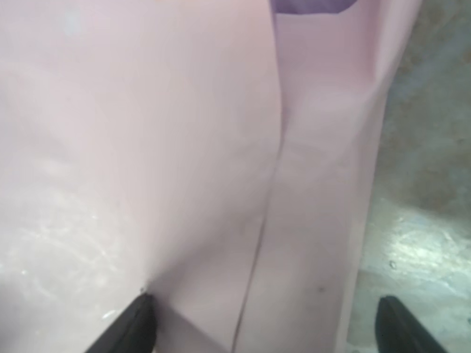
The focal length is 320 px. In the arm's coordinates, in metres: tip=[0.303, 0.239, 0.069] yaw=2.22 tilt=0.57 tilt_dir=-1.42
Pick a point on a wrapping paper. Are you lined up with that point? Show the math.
Wrapping paper: pixel (91, 14)
Going straight down, the gripper lands at: (337, 227)
Error right in the picture ≈ -0.034 m
Error up in the picture ≈ 0.078 m
Picture right, in the arm's axes = (cos(yaw), sin(yaw)) = (cos(2.22), sin(2.22)) = (-0.605, 0.797)
Picture up, in the arm's axes = (-sin(yaw), cos(yaw)) = (-0.797, -0.605)
Move = error right × picture right + error up × picture up = -0.034 × (-0.605, 0.797) + 0.078 × (-0.797, -0.605) = (-0.042, -0.074) m
Target = tip + move = (0.303, 0.239) + (-0.042, -0.074) = (0.261, 0.165) m
Distance to move = √((-0.042)² + (-0.074)²) = 0.085 m
Lined up (within 0.02 m)? 0.085 ≥ 0.02, so no
